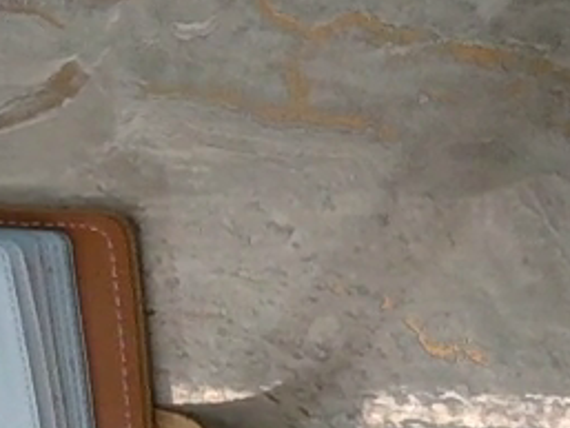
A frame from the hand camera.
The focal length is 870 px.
From where this photo was taken, how far away is point (309,320)?
=> 0.160 m
the camera and point (422,395) less than 0.3 m apart? True or false?
=> true
Let me know the depth of point (311,256).
=> 0.157 m
Determine whether point (484,125) is located at a distance greater than 0.19 m from the camera. True or false?
=> false
point (493,107) further than 0.09 m from cam
True or false?
=> true
How far does point (32,227) lie from the point of view of this shot?
=> 0.170 m
